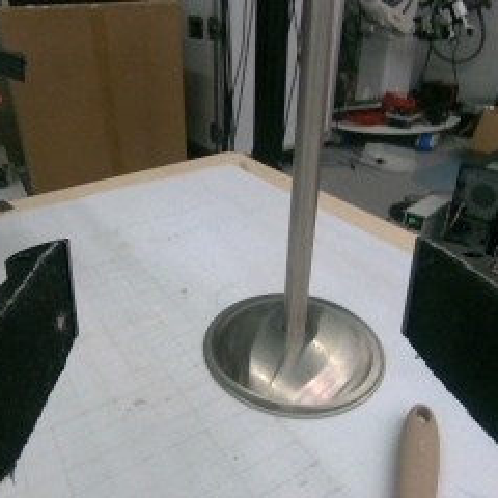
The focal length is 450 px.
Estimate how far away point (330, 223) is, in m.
0.57
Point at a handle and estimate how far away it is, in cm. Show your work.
Position in the image: (420, 436)
Opposite edges: (399, 451), (438, 451)
Span in pixels = 438 - 399 = 39 px
True span ≈ 2.3 cm
Distance from the camera = focal length · true span / span in pixels = 450 · 2.3 / 39 = 26.5 cm
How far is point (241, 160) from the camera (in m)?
0.83
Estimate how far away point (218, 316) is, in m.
0.42
